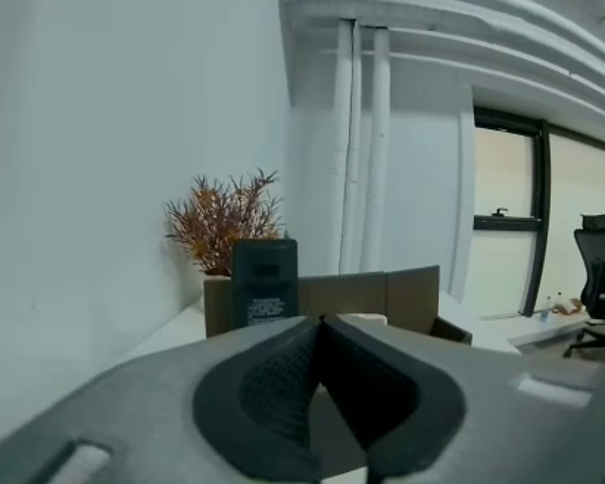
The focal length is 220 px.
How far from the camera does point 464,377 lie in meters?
0.049

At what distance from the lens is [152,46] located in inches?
9.50

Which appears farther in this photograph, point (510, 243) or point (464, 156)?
point (510, 243)

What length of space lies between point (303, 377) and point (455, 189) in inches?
55.68

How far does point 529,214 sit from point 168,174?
2382mm

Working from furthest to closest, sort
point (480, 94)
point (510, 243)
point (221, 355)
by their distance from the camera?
point (510, 243) → point (480, 94) → point (221, 355)

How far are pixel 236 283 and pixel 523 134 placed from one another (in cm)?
229.0

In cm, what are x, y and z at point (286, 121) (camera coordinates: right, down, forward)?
(-9.4, -63.8, 107.6)

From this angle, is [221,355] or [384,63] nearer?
[221,355]

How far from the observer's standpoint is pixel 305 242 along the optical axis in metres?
1.295

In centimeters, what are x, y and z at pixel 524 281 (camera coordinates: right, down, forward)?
(191.3, 41.8, 142.5)

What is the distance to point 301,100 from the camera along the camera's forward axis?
1138 millimetres

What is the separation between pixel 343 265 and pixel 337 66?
3.348 ft

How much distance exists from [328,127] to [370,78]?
361 millimetres

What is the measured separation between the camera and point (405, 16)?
69.6cm

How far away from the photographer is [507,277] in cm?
143.2

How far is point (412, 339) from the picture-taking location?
76mm

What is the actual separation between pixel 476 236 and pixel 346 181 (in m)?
1.177

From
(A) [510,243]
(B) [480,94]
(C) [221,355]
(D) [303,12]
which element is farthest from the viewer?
(A) [510,243]

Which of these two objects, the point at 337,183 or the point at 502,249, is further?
the point at 502,249

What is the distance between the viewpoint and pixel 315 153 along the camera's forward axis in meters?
1.184

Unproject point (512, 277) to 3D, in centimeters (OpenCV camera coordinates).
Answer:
(174.8, 35.8, 142.8)

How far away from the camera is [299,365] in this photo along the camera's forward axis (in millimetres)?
90
